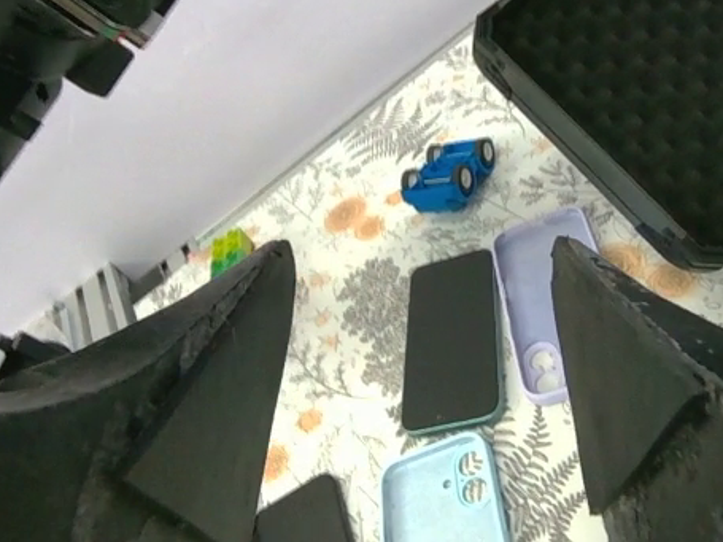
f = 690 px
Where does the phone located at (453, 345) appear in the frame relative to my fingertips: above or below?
The phone located at (453, 345) appears below the fingertips in the frame.
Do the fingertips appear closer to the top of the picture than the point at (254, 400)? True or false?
True.
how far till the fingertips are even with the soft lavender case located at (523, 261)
Something like 19.7 centimetres.
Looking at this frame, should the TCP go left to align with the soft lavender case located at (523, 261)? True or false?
false
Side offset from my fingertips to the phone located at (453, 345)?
About 2.1 centimetres to the right.
